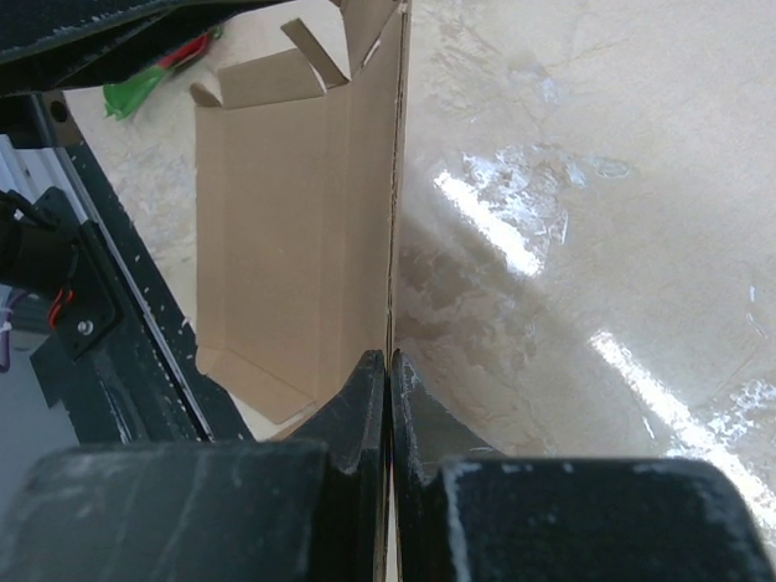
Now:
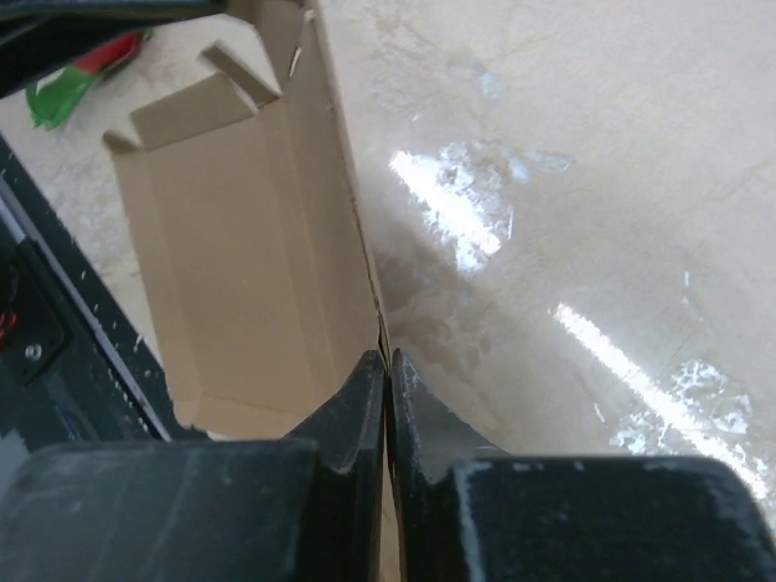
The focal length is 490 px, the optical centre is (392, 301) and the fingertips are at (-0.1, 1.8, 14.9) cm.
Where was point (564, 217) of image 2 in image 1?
[622, 224]
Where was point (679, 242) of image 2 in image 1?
[746, 256]
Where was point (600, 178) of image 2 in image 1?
[662, 186]
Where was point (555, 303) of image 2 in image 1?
[608, 311]
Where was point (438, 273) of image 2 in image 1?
[486, 275]
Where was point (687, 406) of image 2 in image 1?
[747, 428]
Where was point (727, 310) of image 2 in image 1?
out of view
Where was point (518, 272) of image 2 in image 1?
[570, 278]
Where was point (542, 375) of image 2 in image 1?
[589, 384]
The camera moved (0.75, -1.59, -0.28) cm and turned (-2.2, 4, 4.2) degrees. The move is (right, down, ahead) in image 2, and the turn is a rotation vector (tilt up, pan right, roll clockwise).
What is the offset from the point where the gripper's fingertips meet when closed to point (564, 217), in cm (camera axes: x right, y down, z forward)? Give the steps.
Same point in image 1: (622, 224)
Lens distortion: small
Without the rotation = (622, 224) rotated by (2.2, -4, -4.2) degrees = (576, 192)
Parallax in y = 192 − 217 = -25 px
Pixels from centre = 192 − 301 = -109 px
Depth = (focal length × move down − pixels from centre × move ahead) ÷ parallax = (490 × (-1.59) − (-109) × (-0.28)) ÷ (-25) = (-779.1 − 30.52) ÷ (-25) = -809.62 ÷ (-25) = 32.4 cm
Right of the camera = (x − centre x) × depth ÷ focal length = (564 − 392) × 32.4 ÷ 490 = 11.4 cm
Down from the camera = (y − centre y) × depth ÷ focal length = (217 − 301) × 32.4 ÷ 490 = -5.6 cm
Offset = (right, down, depth) − fingertips = (11.4, -5.6, 32.4) − (-0.1, 1.8, 14.9) = (11.5, -7.4, 17.5) cm
Between the fingers? no
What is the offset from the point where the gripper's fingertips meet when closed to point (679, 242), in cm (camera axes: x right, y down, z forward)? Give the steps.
Same point in image 1: (746, 256)
Lens distortion: small
Without the rotation = (746, 256) rotated by (2.2, -4, -4.2) degrees = (693, 216)
Parallax in y = 216 − 242 = -26 px
Pixels from centre = 216 − 301 = -85 px
Depth = (focal length × move down − pixels from centre × move ahead) ÷ parallax = (490 × (-1.59) − (-85) × (-0.28)) ÷ (-26) = (-779.1 − 23.8) ÷ (-26) = -802.9 ÷ (-26) = 30.9 cm
Right of the camera ≈ 18.3 cm
Down from the camera ≈ -3.8 cm
Offset = (right, down, depth) − fingertips = (18.3, -3.8, 30.9) − (-0.1, 1.8, 14.9) = (18.4, -5.6, 16.0) cm
Between the fingers? no
